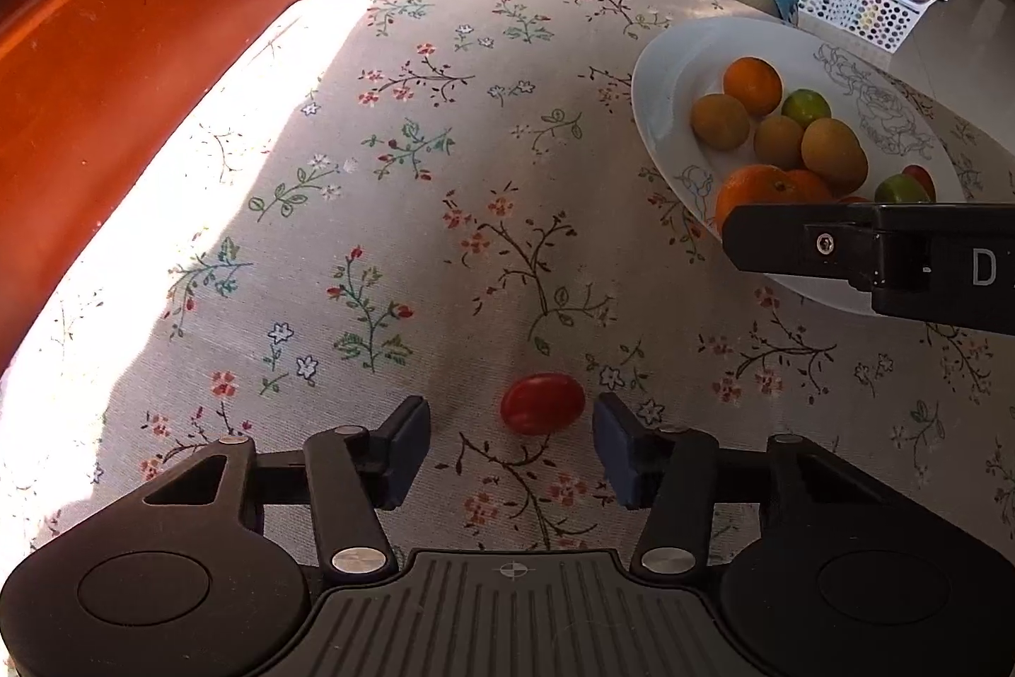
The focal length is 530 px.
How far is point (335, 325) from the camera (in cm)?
18.9
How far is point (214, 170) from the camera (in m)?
0.230
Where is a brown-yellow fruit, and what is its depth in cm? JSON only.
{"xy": [720, 121], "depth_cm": 22.1}
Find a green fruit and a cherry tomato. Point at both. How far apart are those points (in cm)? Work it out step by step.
Green fruit: pixel (901, 187), depth ≈ 19.6 cm
Cherry tomato: pixel (540, 404), depth ≈ 16.1 cm
Difference in the image plane ≈ 19.1 cm
Depth difference = 19.6 - 16.1 = 3.5 cm
Straight-line distance = sqrt(difference in the image plane^2 + depth difference^2) = sqrt(19.1^2 + 3.5^2) = 19.4 cm
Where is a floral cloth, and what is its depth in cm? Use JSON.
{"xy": [417, 191], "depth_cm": 22.4}
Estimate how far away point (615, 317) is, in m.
0.195
